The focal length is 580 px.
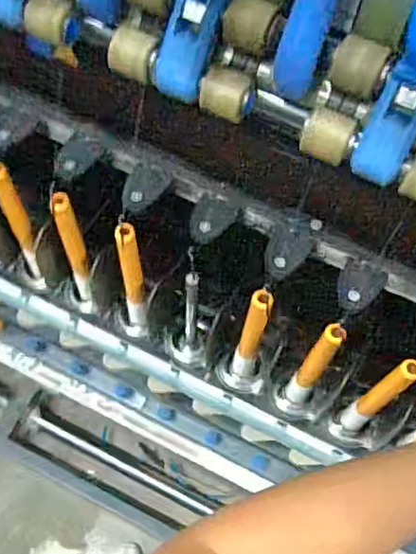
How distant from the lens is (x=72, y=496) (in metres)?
1.31

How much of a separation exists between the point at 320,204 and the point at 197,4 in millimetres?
204

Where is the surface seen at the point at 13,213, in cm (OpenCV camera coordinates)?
(-19.9, -6.3, 59.9)

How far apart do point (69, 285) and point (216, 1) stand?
0.41 metres

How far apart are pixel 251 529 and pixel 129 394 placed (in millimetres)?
467

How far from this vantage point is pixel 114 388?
78.9 centimetres

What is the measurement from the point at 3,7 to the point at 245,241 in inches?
10.31

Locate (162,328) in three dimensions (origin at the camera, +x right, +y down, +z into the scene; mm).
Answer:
(-55, 63, 694)

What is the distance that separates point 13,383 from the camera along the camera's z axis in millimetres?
1309

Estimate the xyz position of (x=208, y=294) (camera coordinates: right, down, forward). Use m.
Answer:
(0.001, 0.021, 0.621)

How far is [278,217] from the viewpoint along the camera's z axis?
0.53m

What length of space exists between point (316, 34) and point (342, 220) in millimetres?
185

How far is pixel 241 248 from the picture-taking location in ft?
1.80

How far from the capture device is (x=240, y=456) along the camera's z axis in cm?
74.4

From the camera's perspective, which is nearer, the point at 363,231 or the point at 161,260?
the point at 363,231

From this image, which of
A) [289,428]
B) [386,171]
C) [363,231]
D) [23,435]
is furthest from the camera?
[23,435]

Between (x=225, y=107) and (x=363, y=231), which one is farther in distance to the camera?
(x=363, y=231)

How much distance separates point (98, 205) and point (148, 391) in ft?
0.98

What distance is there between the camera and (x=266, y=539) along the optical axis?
34.6 centimetres

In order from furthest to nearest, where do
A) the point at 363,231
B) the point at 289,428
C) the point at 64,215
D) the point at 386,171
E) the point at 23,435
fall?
the point at 23,435 → the point at 289,428 → the point at 64,215 → the point at 363,231 → the point at 386,171

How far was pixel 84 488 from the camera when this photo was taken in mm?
1317

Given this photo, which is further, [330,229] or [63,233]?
[63,233]

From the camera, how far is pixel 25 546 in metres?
1.24
